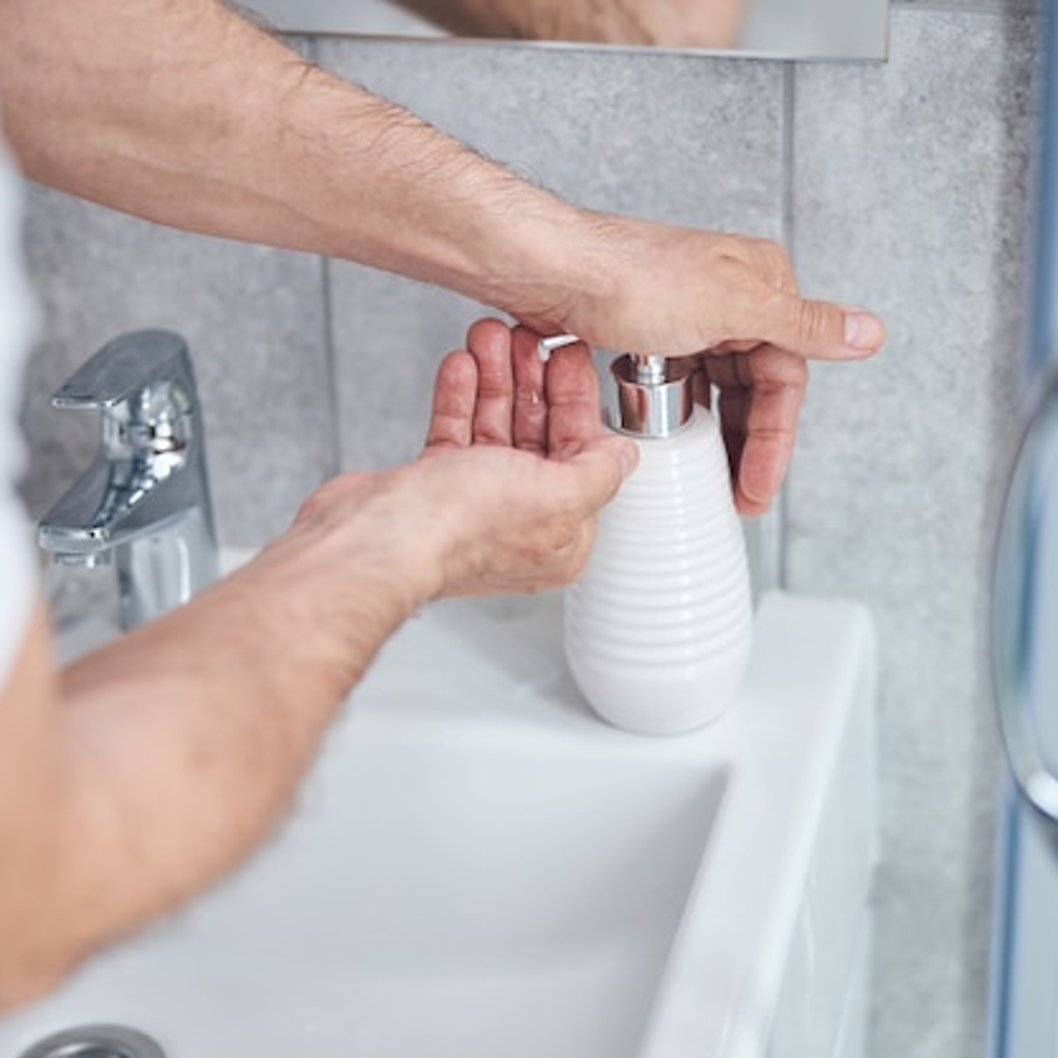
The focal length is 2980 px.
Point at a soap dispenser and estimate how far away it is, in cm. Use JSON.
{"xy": [660, 564], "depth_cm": 124.2}
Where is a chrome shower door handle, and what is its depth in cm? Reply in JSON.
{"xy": [1021, 551], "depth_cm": 96.4}
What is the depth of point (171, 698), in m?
0.95
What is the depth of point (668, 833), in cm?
128.2
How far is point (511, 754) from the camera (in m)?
1.30
